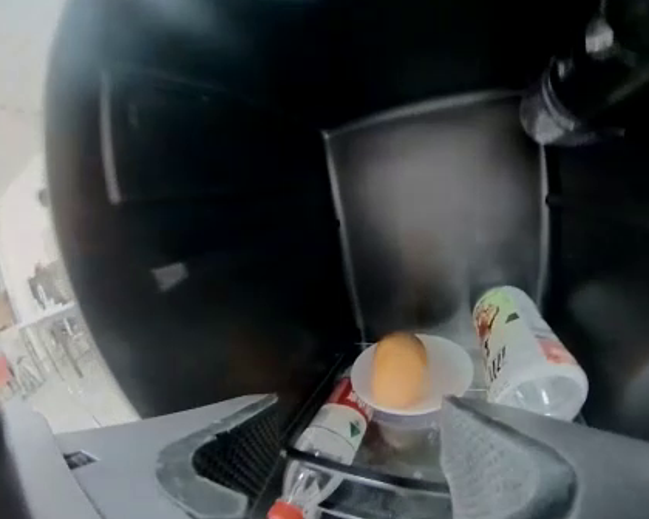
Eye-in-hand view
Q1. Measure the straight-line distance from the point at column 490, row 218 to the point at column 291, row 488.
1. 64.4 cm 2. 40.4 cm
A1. 2

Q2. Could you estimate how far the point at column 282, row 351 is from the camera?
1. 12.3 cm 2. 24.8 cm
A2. 2

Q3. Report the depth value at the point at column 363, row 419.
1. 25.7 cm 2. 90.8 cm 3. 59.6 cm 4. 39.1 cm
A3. 1

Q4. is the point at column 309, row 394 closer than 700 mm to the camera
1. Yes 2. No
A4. 1

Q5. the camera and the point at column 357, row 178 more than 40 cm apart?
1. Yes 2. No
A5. 2

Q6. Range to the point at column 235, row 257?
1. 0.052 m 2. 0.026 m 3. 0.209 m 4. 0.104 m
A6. 3

